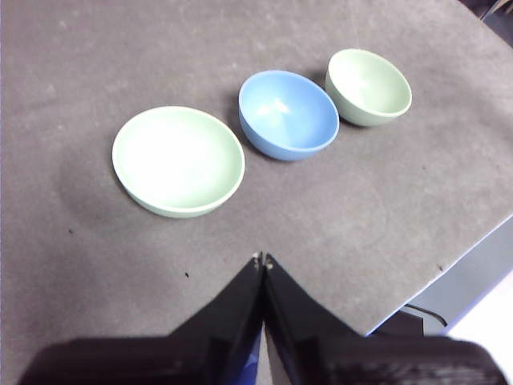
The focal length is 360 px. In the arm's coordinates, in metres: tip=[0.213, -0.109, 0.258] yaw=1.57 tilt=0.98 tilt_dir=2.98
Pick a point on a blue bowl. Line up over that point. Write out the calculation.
Blue bowl: at (289, 116)
Spot straight below the gripper: (199, 374)
Offset right in the picture ≈ 0.096 m
Offset up in the picture ≈ 0.334 m
Picture right, in the arm's axes = (cos(yaw), sin(yaw)) = (cos(1.57), sin(1.57)) = (0.001, 1.000)
Picture up, in the arm's axes = (-sin(yaw), cos(yaw)) = (-1.000, 0.001)
Move = offset right * picture right + offset up * picture up = 0.096 * (0.001, 1.000) + 0.334 * (-1.000, 0.001) = (-0.334, 0.096) m
Target = tip + move = (0.213, -0.109) + (-0.334, 0.096) = (-0.121, -0.013) m
Distance to move = sqrt((-0.334)^2 + 0.096^2) = 0.348 m
Already lined up (within 0.02 m)? 0.348 >= 0.02, so no
